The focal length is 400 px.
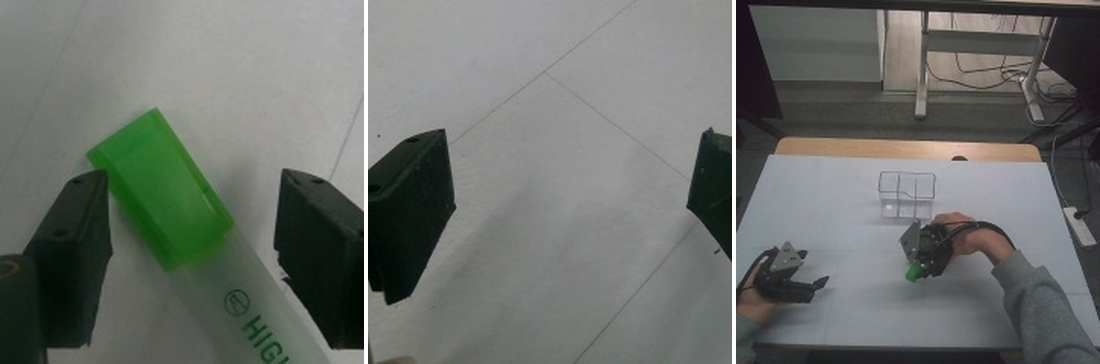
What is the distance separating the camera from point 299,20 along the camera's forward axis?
0.127m

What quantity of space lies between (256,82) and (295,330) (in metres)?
0.074

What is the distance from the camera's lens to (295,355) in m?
0.109

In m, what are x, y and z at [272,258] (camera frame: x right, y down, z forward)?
(0.028, 0.023, 0.123)

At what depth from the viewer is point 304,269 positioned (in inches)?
3.33

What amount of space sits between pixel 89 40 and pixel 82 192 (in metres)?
0.057

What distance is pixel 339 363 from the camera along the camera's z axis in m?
0.125

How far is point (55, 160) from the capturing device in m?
0.114

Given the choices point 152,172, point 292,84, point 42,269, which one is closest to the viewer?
point 42,269

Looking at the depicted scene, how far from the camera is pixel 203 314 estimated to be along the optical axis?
11.2 cm

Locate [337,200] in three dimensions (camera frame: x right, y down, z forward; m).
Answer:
(0.032, 0.004, 0.082)

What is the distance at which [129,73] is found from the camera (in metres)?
0.118

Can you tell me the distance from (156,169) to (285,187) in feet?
0.107

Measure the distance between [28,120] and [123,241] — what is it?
45 millimetres

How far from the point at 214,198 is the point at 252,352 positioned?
0.141ft

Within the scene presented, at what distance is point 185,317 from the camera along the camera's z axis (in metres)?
0.120

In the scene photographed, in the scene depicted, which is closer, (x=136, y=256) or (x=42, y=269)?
(x=42, y=269)

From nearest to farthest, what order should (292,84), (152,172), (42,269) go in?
1. (42,269)
2. (152,172)
3. (292,84)

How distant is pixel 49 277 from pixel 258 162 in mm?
77

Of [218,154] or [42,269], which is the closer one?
[42,269]

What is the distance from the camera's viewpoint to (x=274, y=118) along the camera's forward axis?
0.125 m

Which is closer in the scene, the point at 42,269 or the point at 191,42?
the point at 42,269

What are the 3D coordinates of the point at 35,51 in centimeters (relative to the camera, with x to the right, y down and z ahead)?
(-4.3, -3.8, 11.3)
